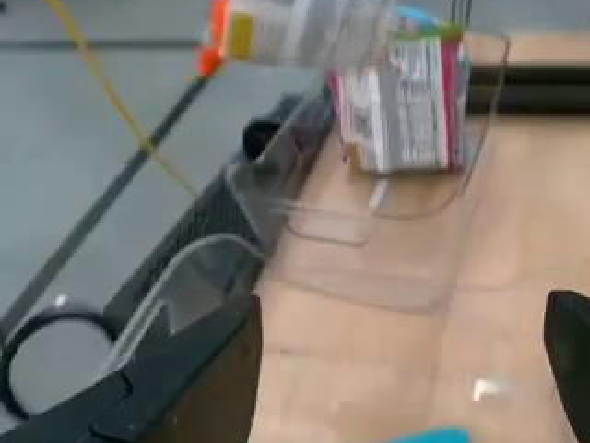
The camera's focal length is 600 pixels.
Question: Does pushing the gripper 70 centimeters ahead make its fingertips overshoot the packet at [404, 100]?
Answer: yes

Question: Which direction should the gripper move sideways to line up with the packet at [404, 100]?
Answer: right

